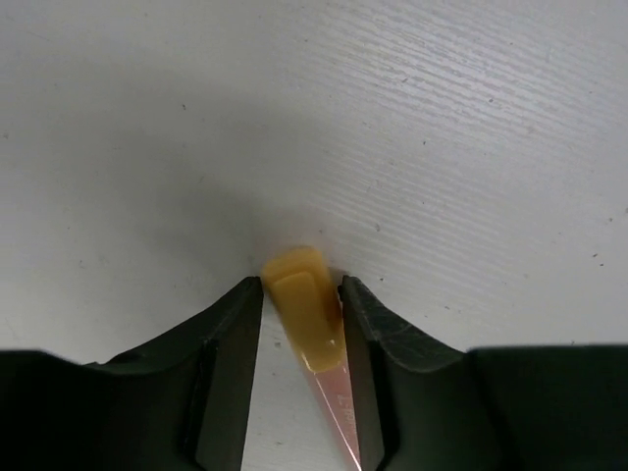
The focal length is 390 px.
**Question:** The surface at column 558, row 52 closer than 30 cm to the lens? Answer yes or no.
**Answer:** Yes

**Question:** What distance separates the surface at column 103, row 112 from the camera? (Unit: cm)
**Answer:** 12.6 cm

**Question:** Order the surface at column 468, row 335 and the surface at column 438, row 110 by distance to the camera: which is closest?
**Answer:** The surface at column 438, row 110

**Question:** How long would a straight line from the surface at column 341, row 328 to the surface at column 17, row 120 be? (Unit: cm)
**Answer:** 13.3 cm

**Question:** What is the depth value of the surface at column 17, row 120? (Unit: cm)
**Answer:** 12.7 cm

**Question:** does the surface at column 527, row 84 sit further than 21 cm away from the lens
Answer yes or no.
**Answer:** No

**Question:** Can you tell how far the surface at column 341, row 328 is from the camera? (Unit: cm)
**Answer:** 14.5 cm

